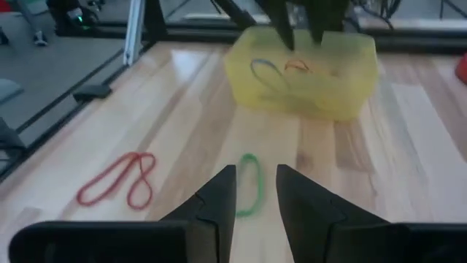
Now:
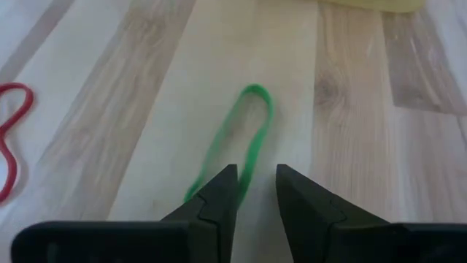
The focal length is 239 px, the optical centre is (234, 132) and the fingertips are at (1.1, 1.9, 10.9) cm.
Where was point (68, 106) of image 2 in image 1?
[172, 164]
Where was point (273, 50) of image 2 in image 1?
[275, 140]
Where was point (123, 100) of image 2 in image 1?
[199, 161]
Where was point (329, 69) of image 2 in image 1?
[303, 149]
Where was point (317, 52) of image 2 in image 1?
[298, 141]
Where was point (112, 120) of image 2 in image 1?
[194, 171]
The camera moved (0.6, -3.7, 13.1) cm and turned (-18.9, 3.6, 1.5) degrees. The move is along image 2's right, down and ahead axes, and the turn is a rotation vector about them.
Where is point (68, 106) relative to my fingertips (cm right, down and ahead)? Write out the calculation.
In image 1: (172, 164)
Lens distortion: small
With the camera's turn undone = (172, 164) rotated by (18.9, -3.6, -1.5) degrees = (155, 86)
Shift in x = 155 - 68 = 87 px
Pixels from centre = 155 - 234 = -79 px
Depth = (focal length * move right - pixels from centre * move ahead) / shift = (239 * 0.6 - (-79) * 13.1) / 87 = (143.4 - (-1034.9)) / 87 = 1178.3 / 87 = 13.5 cm
Right of the camera = (x - centre x) * depth / focal length = (68 - 234) * 13.5 / 239 = -9.4 cm
Down from the camera = (y - centre y) * depth / focal length = (106 - 132) * 13.5 / 239 = -1.5 cm
From the fingertips = (right, down, depth) - fingertips = (-9.4, -1.5, 13.5) - (1.1, 1.9, 10.9) = (-10.5, -3.4, 2.6) cm
Would the fingertips close on that exact spot? no
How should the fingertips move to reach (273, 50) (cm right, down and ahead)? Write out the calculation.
In image 1: (275, 140)
Lens distortion: small
With the camera's turn undone = (275, 140) rotated by (18.9, -3.6, -1.5) degrees = (260, 58)
Shift in x = 260 - 273 = -13 px
Pixels from centre = 260 - 234 = 26 px
Depth = (focal length * move right - pixels from centre * move ahead) / shift = (239 * 0.6 - 26 * 13.1) / (-13) = (143.4 - 340.6) / (-13) = -197.2 / (-13) = 15.2 cm
Right of the camera = (x - centre x) * depth / focal length = (273 - 234) * 15.2 / 239 = 2.5 cm
Down from the camera = (y - centre y) * depth / focal length = (50 - 132) * 15.2 / 239 = -5.2 cm
From the fingertips = (right, down, depth) - fingertips = (2.5, -5.2, 15.2) - (1.1, 1.9, 10.9) = (1.4, -7.1, 4.3) cm
Would the fingertips close on that exact spot? no
